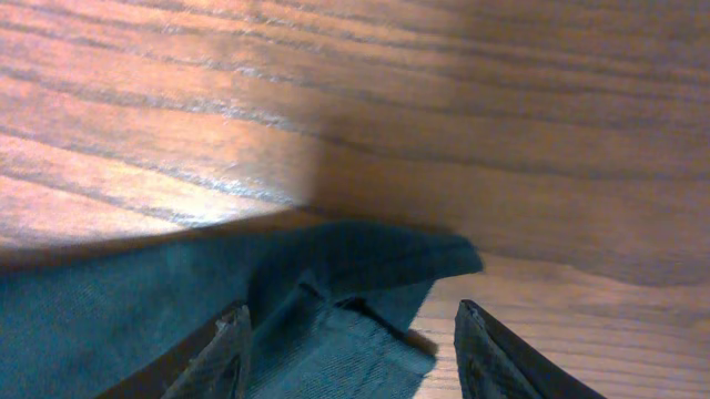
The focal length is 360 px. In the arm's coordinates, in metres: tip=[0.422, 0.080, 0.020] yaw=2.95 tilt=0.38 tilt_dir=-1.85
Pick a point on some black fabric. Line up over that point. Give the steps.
Black fabric: pixel (331, 282)
Where the gripper would land: (348, 295)
Gap right in the picture ≈ -0.006 m
Gap up in the picture ≈ 0.005 m
Picture right, in the arm's axes = (cos(yaw), sin(yaw)) = (cos(2.95), sin(2.95)) = (-0.982, 0.190)
Picture up, in the arm's axes = (-sin(yaw), cos(yaw)) = (-0.190, -0.982)
Move = gap right × picture right + gap up × picture up = -0.006 × (-0.982, 0.190) + 0.005 × (-0.190, -0.982) = (0.005, -0.006) m
Target = tip + move = (0.422, 0.080) + (0.005, -0.006) = (0.427, 0.074) m
Distance to move = √(0.005² + (-0.006)²) = 0.008 m
Lined up to begin with (within 0.02 m)? 0.008 < 0.02, so yes
